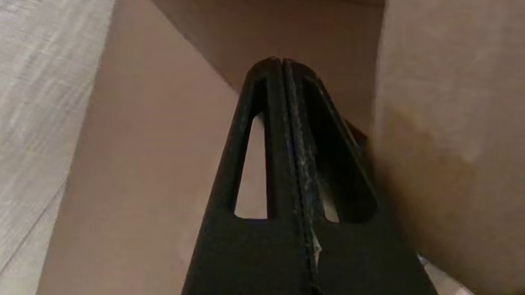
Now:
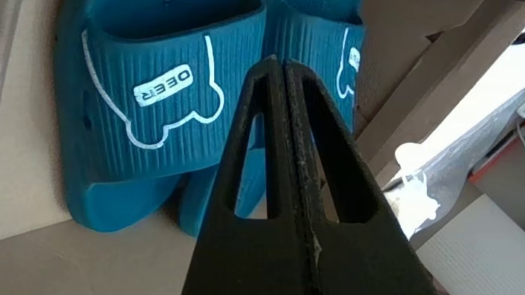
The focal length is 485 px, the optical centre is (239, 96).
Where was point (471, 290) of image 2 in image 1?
out of view
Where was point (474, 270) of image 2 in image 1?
out of view
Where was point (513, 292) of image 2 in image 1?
out of view
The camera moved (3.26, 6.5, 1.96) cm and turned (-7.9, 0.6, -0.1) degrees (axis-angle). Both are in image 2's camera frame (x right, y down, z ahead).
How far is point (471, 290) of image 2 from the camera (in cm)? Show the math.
Match in image 1: out of view, so can't triangulate
Depth ~ 121.6 cm
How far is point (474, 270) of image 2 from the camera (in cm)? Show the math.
Match in image 1: out of view, so can't triangulate
Depth ~ 122.9 cm
